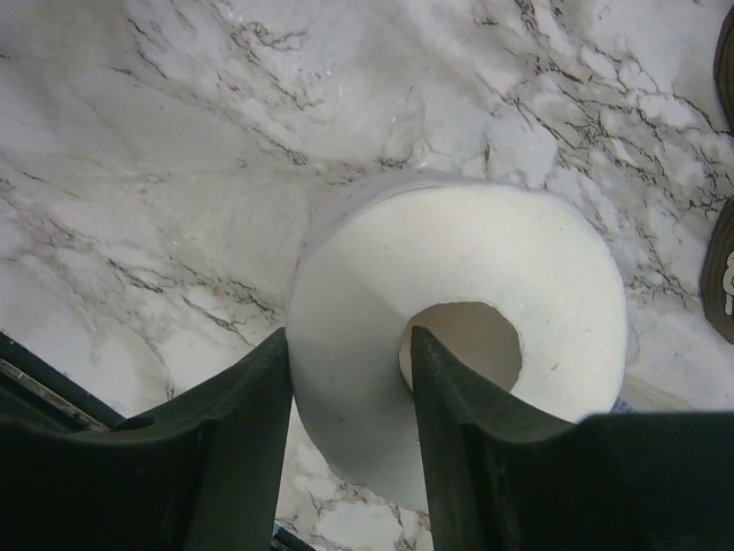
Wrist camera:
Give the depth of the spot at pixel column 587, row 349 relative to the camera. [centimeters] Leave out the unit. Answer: 13.9
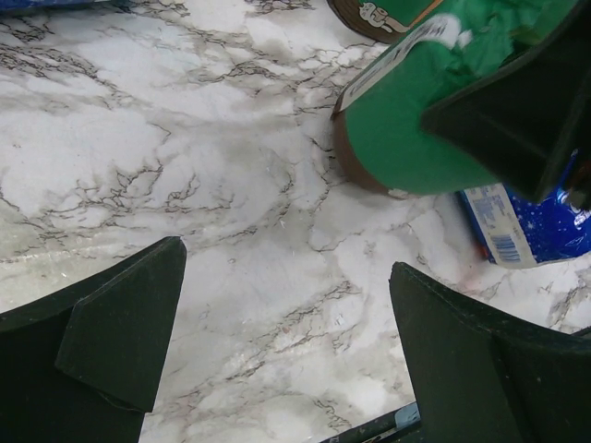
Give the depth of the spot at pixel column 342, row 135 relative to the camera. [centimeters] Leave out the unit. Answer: 27.3
